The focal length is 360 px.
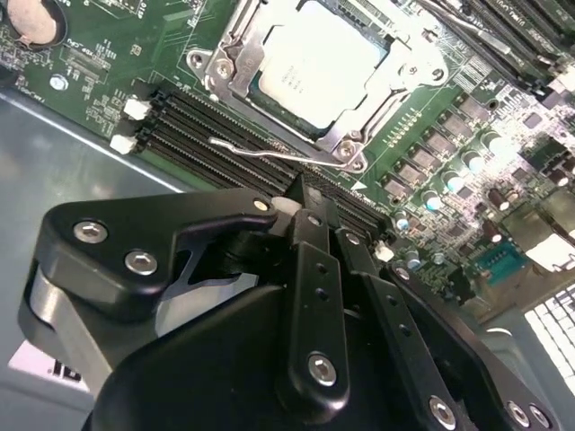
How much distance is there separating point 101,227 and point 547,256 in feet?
0.674

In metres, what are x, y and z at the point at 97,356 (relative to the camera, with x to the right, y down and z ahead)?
(-0.034, 0.026, 0.064)

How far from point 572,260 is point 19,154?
29.0 centimetres

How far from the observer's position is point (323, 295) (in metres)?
0.086

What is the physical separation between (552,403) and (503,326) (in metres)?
0.046

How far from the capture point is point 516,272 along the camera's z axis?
0.689 feet

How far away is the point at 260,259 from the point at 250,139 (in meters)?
0.088

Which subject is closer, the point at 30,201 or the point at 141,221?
the point at 141,221

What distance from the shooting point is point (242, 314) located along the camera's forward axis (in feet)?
0.255

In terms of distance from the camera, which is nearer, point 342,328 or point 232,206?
point 342,328

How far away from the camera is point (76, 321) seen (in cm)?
6.8

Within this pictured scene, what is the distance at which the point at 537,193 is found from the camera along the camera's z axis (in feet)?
0.640

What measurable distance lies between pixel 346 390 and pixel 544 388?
16.3 centimetres

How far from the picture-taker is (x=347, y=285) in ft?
0.354

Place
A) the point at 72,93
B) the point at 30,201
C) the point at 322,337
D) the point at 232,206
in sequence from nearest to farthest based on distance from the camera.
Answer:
the point at 322,337
the point at 232,206
the point at 72,93
the point at 30,201

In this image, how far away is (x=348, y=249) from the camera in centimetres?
12.1

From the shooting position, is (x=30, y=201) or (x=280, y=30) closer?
(x=280, y=30)

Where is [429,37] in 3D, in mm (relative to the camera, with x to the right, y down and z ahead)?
(61, -75, 151)

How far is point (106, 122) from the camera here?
0.604ft

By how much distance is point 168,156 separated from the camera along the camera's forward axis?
0.190 m

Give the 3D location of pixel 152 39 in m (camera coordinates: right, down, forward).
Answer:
(-0.061, -0.079, 0.160)

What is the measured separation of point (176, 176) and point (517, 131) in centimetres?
17.9

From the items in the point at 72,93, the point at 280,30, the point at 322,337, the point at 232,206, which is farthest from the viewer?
the point at 72,93
